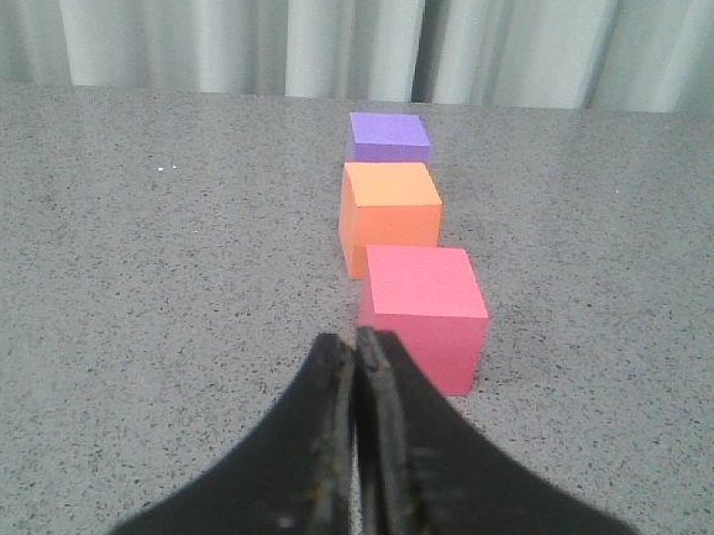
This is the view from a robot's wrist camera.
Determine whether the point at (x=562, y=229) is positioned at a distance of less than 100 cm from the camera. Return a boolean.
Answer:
true
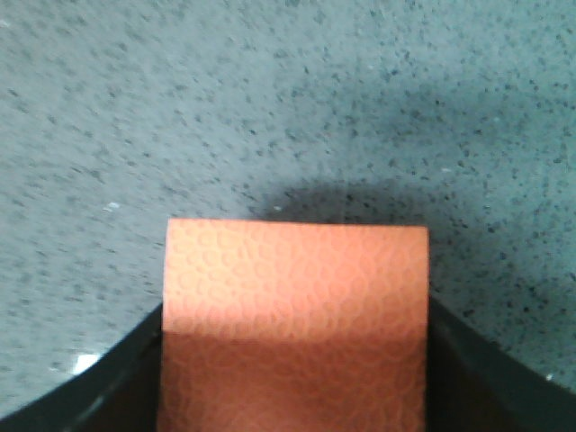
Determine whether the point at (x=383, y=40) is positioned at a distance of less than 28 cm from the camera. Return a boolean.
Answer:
true
